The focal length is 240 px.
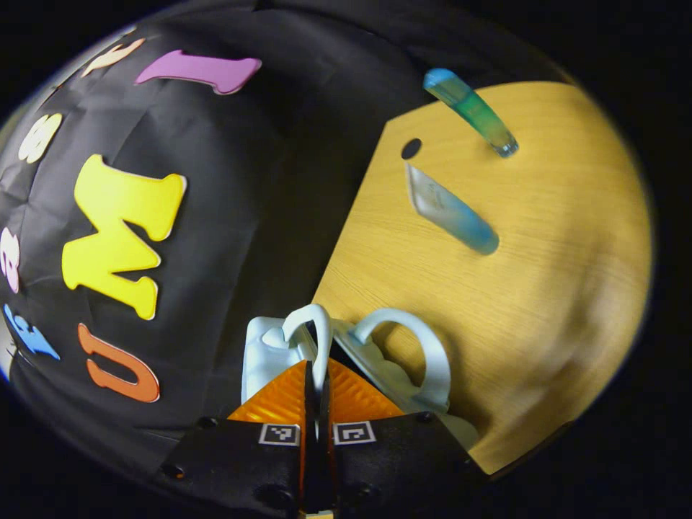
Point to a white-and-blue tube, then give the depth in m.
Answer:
(450, 213), 0.154 m

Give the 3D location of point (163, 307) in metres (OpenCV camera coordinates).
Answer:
(-0.383, 0.117, 0.363)

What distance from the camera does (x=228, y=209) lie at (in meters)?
0.377

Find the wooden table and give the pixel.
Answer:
(543, 288)

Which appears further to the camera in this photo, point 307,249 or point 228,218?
point 307,249

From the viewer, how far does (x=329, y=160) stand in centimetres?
43.3

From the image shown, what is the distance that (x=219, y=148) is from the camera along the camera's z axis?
338 mm

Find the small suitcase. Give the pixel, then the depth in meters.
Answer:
[273,349], 0.168 meters

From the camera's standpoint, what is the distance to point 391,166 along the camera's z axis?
1.372 feet

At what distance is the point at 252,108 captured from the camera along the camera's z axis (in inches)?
13.28

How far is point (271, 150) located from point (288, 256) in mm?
246

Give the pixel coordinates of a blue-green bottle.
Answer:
[471,112]

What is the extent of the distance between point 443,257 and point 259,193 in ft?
1.120

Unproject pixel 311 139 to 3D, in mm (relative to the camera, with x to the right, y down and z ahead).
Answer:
(-64, -280, 405)

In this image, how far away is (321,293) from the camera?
0.480 m

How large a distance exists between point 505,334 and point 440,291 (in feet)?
0.351

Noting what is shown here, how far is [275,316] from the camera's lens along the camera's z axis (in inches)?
18.42

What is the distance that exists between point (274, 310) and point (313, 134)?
0.433m

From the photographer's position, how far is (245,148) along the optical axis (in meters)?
0.359

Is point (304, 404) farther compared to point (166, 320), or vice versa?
point (166, 320)

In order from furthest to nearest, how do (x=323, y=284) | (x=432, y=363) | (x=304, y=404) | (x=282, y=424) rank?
1. (x=323, y=284)
2. (x=432, y=363)
3. (x=304, y=404)
4. (x=282, y=424)
